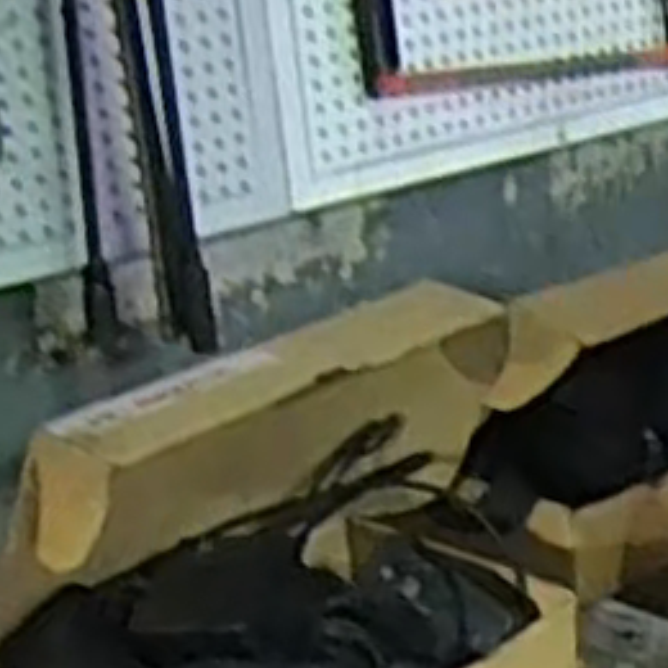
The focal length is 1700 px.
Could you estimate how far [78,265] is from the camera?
1088mm

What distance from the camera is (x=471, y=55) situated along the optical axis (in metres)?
1.27

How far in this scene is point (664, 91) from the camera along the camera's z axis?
139.7 cm

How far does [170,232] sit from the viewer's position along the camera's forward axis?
1.04m

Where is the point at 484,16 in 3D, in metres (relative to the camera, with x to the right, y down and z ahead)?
(0.111, -0.231, 1.257)

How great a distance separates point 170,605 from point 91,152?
11.22 inches

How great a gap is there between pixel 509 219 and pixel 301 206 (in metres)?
0.22

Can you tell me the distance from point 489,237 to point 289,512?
0.42m

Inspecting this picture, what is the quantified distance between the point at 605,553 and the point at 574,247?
0.39 meters

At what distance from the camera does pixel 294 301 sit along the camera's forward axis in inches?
49.49

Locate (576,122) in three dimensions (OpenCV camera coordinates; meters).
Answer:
(0.195, -0.170, 1.365)

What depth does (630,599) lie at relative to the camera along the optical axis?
112.9cm

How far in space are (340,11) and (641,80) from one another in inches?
12.21

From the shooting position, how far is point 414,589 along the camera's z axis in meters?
0.98

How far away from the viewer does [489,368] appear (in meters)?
1.00

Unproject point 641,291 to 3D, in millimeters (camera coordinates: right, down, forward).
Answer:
(194, -27, 1067)

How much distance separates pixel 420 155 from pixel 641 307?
0.898ft

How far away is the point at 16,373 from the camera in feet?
3.61
